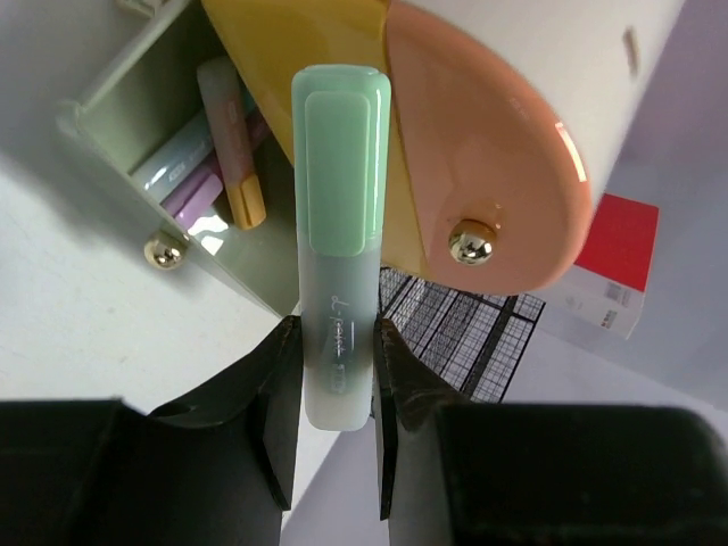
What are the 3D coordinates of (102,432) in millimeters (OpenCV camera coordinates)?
(-21, 13, 37)

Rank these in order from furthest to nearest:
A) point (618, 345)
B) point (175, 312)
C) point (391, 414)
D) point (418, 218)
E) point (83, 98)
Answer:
point (618, 345) > point (175, 312) > point (418, 218) > point (83, 98) > point (391, 414)

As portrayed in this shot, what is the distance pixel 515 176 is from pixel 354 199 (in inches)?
3.26

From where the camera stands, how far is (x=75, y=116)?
0.490 feet

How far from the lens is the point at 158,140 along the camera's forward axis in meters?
0.257

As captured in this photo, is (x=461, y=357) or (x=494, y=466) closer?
(x=494, y=466)

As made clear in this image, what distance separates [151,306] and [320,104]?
287 millimetres

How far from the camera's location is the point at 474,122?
0.155 metres

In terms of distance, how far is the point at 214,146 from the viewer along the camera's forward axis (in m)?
0.276

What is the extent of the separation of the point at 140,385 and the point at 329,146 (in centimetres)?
33.0

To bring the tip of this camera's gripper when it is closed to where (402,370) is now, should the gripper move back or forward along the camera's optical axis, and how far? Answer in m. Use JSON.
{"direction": "back", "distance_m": 0.053}

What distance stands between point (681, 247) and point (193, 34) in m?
0.672

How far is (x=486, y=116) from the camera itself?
150 millimetres

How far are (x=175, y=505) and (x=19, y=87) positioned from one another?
0.804 feet

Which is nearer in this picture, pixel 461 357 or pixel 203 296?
pixel 203 296

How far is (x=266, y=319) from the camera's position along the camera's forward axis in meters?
0.496

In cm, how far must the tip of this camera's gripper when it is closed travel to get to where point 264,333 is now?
37.0

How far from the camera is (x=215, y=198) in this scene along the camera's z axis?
30.7 cm

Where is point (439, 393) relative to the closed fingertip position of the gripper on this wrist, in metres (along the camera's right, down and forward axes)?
(0.021, 0.005, -0.066)

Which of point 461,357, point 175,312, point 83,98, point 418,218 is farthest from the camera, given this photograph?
point 461,357

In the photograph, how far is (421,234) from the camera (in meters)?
0.254

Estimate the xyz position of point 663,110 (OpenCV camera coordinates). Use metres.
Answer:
(0.336, -0.182, 0.482)

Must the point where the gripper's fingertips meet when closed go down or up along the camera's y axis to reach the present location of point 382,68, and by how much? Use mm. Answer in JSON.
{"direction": "up", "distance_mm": 88}

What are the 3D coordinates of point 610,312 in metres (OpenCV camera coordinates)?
(0.211, 0.029, 0.367)

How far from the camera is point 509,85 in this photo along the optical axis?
0.139 m

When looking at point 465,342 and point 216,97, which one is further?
point 465,342

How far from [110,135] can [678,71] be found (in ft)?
1.695
